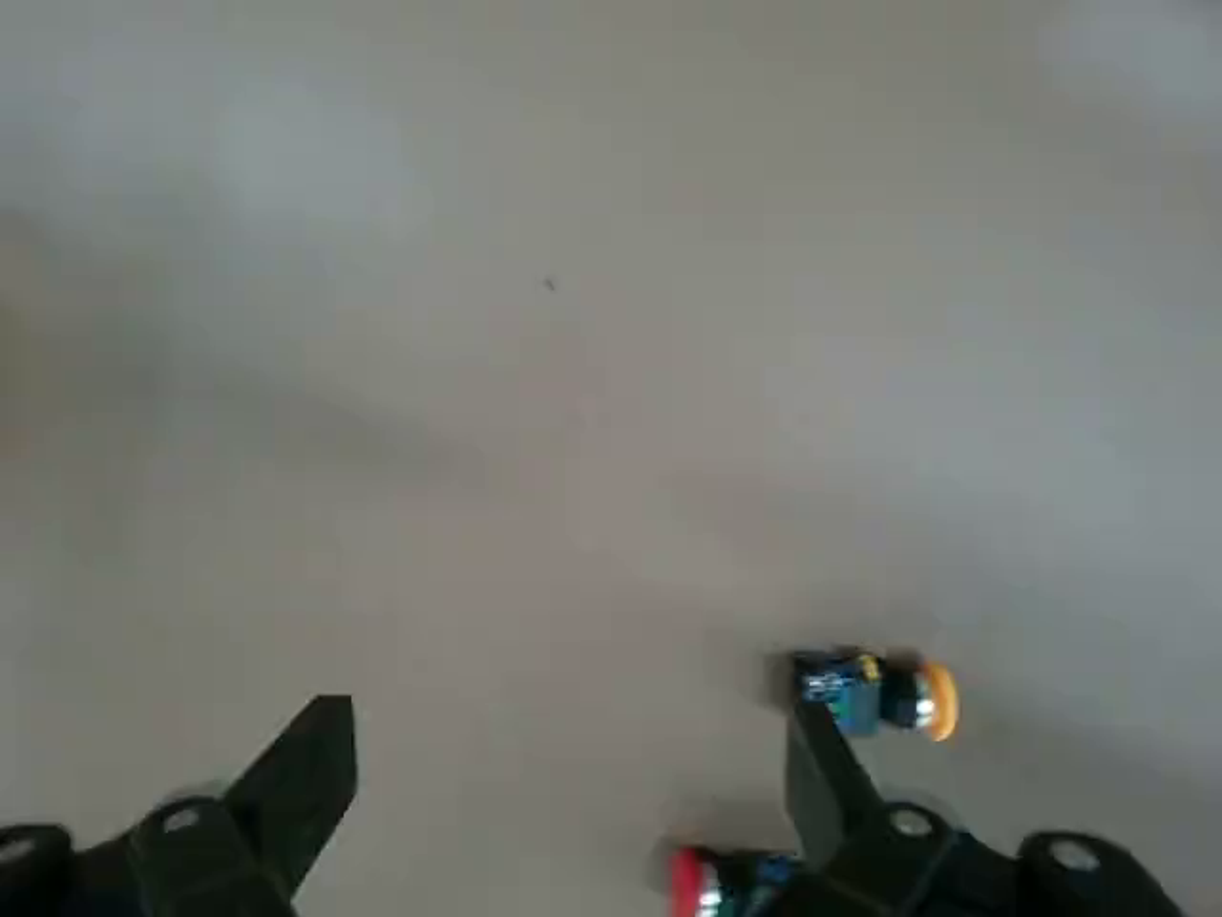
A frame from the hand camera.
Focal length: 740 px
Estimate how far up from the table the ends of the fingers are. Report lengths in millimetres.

224 millimetres.

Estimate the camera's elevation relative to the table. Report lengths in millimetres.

369 millimetres.

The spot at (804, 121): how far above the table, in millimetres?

0 millimetres.

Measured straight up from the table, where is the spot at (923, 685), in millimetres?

16 millimetres.

